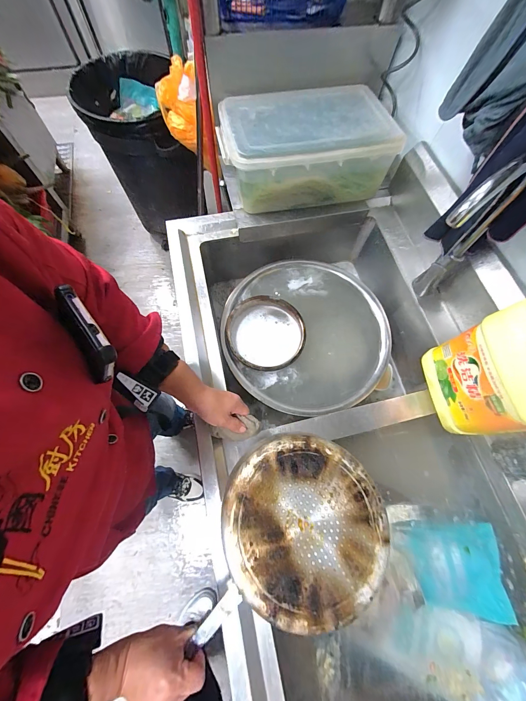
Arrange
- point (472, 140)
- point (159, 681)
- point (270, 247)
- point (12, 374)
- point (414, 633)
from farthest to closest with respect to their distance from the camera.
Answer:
1. point (270, 247)
2. point (414, 633)
3. point (472, 140)
4. point (159, 681)
5. point (12, 374)

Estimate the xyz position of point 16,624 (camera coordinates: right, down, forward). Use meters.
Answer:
(-0.159, 0.177, 0.187)

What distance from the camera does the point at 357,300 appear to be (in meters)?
0.825

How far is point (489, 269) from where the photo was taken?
0.604 meters

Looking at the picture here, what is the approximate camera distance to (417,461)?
0.750m

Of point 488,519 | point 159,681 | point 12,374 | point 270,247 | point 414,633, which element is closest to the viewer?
point 12,374

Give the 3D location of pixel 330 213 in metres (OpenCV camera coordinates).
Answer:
(0.193, -0.394, 0.778)

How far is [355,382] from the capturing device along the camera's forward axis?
29.31 inches

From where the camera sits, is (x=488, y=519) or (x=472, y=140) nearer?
(x=472, y=140)

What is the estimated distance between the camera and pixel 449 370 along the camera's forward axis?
546mm

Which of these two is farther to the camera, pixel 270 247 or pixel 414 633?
pixel 270 247

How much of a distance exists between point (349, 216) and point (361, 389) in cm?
49.2

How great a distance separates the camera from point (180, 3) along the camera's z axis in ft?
3.810

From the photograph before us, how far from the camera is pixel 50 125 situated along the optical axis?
1857 mm

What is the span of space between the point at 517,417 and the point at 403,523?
0.347 m

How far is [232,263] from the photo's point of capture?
87.6 cm

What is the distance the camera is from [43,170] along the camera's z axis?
5.100ft

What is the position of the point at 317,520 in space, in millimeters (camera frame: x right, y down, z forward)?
(66, 204, 341)

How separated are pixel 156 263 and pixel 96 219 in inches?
22.40

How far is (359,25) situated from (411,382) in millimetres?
889

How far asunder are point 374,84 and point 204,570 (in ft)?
5.918

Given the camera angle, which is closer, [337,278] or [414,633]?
[414,633]

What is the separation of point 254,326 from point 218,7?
68.2 cm
